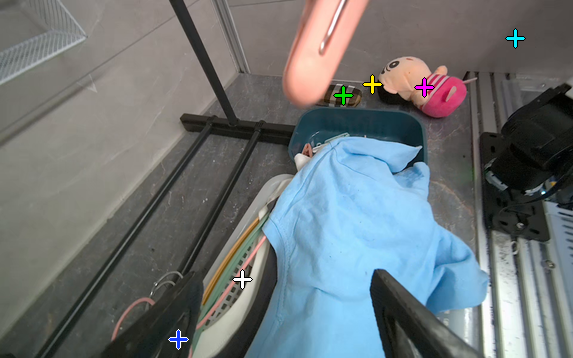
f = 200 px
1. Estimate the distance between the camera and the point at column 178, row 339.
8.4 cm
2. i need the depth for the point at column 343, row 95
51.6 cm
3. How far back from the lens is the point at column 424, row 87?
43.6 cm
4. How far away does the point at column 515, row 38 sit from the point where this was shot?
45.3 cm
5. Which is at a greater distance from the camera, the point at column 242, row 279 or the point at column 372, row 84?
the point at column 372, row 84
